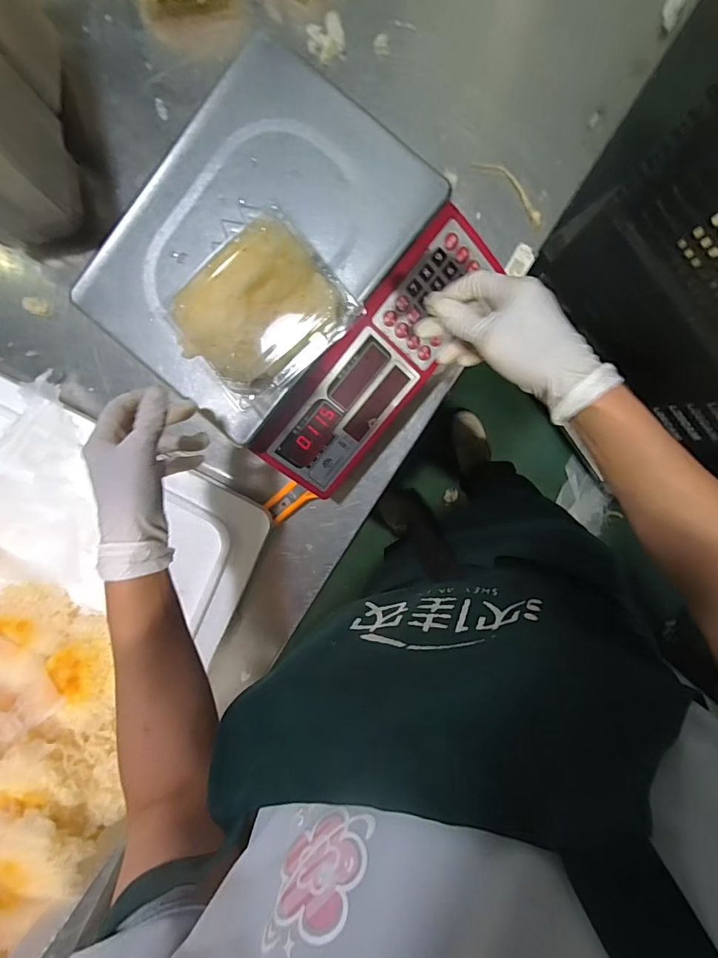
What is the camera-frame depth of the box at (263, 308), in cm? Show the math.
Opposite edges: (188, 357), (306, 239)
True size across the line of sight ≈ 13.9 cm
Size in pixels = sqrt((306 - 188)^2 + (357 - 239)^2) = 167 px
Focal length ≈ 450 px
Depth = focal length * true size / size in pixels = 450 * 13.9 / 167 = 37.5 cm
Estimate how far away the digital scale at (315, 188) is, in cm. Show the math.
Opposite edges: (158, 168), (428, 382)
True size across the line of sight ≈ 33.3 cm
Size in pixels = sqrt((428 - 158)^2 + (382 - 168)^2) = 345 px
Depth = focal length * true size / size in pixels = 450 * 33.3 / 345 = 43.4 cm
